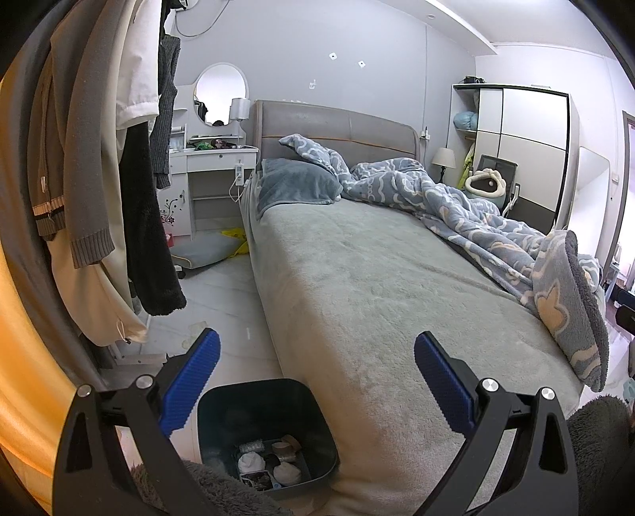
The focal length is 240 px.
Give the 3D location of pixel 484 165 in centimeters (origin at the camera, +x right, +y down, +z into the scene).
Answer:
(165.8, -96.5, 184.4)

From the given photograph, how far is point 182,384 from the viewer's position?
0.070 m

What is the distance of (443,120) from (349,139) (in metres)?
1.388

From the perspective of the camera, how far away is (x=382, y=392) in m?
0.271

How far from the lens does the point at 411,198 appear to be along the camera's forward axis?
1042mm

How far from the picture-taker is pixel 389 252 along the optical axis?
2.095 feet

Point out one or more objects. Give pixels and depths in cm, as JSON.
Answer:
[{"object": "cushion", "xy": [203, 250], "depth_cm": 131.2}, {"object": "white dressing table", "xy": [214, 159], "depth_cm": 140.4}, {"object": "dark bin", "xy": [312, 405], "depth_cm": 40.4}]

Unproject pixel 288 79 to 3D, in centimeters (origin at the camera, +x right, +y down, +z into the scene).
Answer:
(-22.3, -147.8, 155.7)

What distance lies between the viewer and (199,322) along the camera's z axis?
0.937 m

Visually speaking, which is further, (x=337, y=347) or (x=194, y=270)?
(x=194, y=270)

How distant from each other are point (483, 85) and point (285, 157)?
231.1cm

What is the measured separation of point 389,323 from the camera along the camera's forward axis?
14.73 inches

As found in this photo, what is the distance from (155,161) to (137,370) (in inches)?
32.00

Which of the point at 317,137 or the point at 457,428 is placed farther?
the point at 317,137

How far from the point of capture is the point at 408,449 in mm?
197

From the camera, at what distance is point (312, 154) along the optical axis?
1.347 meters

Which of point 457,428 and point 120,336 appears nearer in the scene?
point 457,428

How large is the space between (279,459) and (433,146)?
2.872 meters
